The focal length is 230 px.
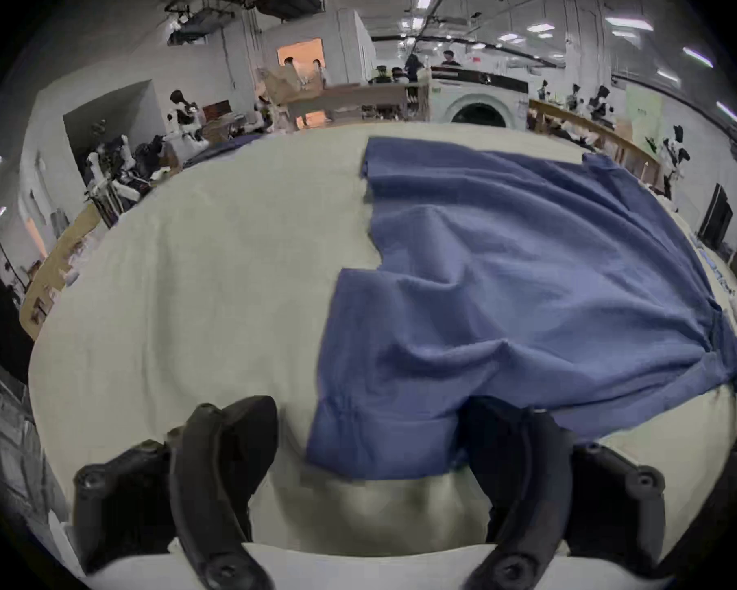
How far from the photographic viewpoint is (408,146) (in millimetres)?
242

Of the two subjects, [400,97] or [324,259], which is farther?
[400,97]

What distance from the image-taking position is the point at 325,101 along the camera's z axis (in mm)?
1009

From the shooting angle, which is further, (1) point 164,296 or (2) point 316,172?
(2) point 316,172

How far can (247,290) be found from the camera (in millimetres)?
144

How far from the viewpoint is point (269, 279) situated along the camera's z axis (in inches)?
5.86

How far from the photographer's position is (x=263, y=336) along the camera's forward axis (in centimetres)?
12.0

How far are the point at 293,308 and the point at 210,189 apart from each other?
1.186 ft

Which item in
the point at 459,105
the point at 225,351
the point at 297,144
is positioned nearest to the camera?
the point at 225,351

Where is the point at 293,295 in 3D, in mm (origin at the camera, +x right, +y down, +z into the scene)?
(-46, 0, 137)

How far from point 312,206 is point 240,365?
0.163 metres

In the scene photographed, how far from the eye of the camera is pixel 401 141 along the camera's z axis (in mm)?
246

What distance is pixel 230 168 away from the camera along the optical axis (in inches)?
15.81

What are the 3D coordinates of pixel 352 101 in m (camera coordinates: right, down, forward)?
(-0.086, -1.112, 1.025)

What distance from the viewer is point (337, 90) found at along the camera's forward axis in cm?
94.1

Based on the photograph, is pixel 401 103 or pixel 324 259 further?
pixel 401 103

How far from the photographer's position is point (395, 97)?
101.2 centimetres

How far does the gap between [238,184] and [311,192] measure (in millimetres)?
172

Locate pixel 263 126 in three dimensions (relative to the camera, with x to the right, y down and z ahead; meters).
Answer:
(-1.555, -2.507, 2.627)

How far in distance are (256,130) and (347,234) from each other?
12.887 feet

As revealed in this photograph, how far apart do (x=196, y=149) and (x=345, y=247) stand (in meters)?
3.787

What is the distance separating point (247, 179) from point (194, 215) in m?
0.109

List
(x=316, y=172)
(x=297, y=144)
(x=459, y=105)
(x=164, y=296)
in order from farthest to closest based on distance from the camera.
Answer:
(x=459, y=105), (x=297, y=144), (x=316, y=172), (x=164, y=296)
